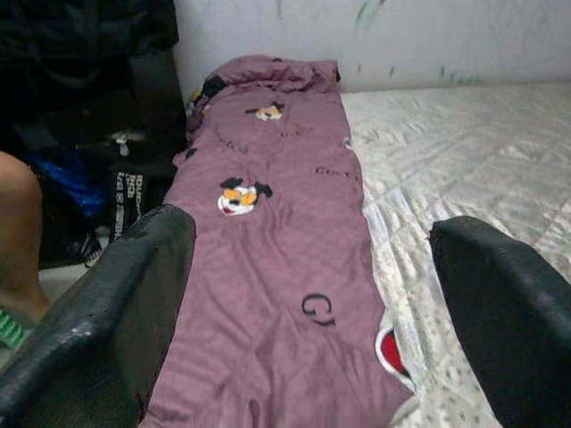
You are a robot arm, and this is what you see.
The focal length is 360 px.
Q1. Tell me the distance from the viewpoint to point x=388, y=288. Give it in inches. Roughly is fine. Use a full sentence.
A1. Point x=388, y=288 sits 23 inches from the camera.

Q2. how far is point x=90, y=144 from point x=298, y=404 in real life
Give it in inches. Roughly is fine. Use a full sentence.
A2. The distance from point x=298, y=404 to point x=90, y=144 is 42 inches.

Q3. What's the additional depth of point x=332, y=92 compared with point x=292, y=397, in inches? Roughly is fine. Use a full sentence.
A3. Measured from the camera, point x=332, y=92 sits behind point x=292, y=397 by 35 inches.

Q4. Figure out whether point x=175, y=369 or point x=298, y=404 is nearer the camera. Use a full sentence.
A4. Of point x=298, y=404 and point x=175, y=369, nearest the camera position is point x=298, y=404.

